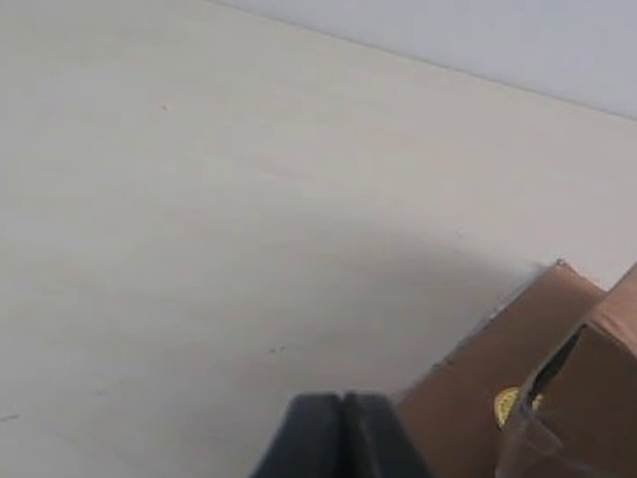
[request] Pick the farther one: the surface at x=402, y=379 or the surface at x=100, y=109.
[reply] the surface at x=100, y=109
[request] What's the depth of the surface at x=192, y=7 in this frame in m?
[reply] 0.647 m
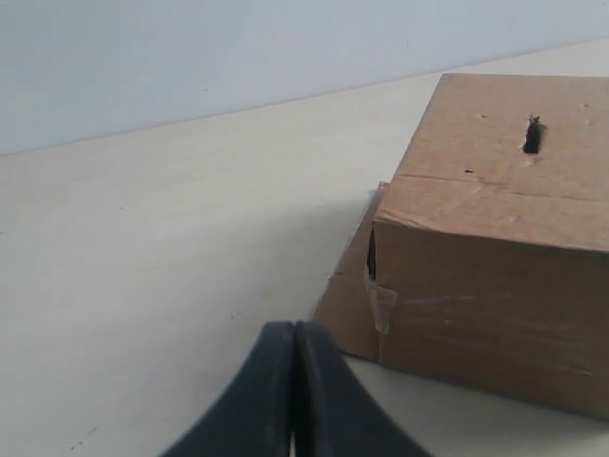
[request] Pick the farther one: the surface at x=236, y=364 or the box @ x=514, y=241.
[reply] the surface at x=236, y=364
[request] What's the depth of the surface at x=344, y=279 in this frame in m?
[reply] 0.390 m
